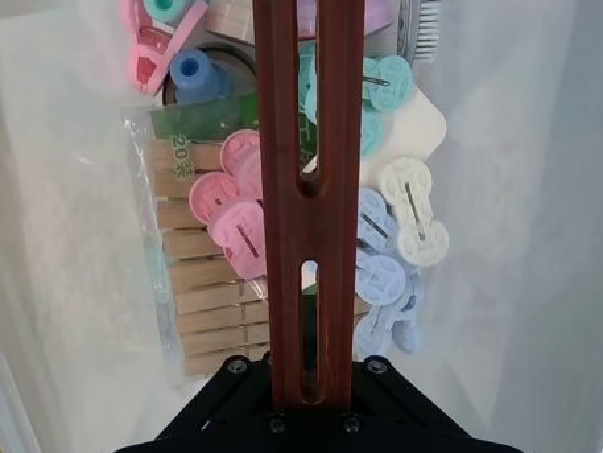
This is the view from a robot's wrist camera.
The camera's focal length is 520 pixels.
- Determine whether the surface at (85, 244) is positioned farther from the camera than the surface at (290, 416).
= Yes
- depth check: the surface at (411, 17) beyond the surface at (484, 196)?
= No
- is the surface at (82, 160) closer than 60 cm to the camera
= Yes
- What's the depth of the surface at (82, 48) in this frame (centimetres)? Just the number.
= 26.8
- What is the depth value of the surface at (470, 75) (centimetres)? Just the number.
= 28.7
